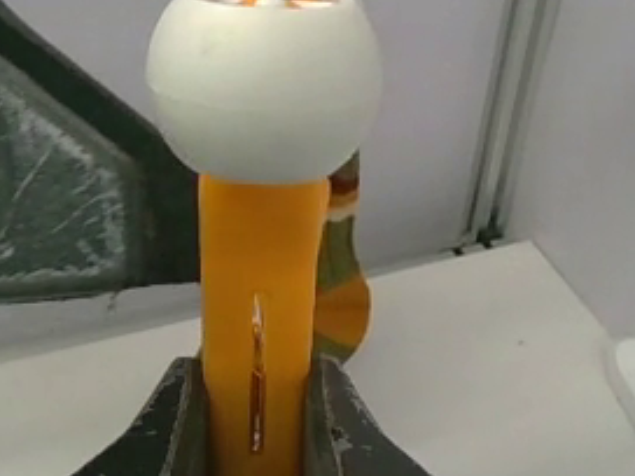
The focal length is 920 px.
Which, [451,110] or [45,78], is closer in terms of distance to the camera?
[45,78]

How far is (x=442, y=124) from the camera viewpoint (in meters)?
0.776

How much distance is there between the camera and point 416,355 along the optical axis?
703 millimetres

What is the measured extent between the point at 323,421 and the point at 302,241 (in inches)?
0.89

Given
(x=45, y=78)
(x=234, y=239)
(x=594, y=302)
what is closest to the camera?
(x=234, y=239)

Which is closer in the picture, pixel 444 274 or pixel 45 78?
pixel 45 78

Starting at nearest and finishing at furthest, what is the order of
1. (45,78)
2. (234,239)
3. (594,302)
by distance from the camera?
(234,239)
(45,78)
(594,302)

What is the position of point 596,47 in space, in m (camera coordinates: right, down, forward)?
(0.204, -0.139, 0.679)

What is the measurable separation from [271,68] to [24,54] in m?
0.083

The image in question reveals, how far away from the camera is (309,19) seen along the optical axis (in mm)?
90

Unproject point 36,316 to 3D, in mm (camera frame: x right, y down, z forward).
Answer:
(-223, 62, 716)

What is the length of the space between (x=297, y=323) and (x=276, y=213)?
0.85 inches

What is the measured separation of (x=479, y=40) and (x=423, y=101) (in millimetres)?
65

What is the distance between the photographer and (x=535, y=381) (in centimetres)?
68.7

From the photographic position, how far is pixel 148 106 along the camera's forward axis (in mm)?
658

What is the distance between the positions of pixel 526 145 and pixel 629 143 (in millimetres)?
139

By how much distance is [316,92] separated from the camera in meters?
0.091

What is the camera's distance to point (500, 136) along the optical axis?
31.18 inches

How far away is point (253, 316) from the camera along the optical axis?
12.0cm

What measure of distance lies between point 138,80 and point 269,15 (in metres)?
0.577

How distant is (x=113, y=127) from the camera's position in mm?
153

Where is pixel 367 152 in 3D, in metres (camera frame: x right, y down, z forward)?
(0.041, -0.071, 0.767)
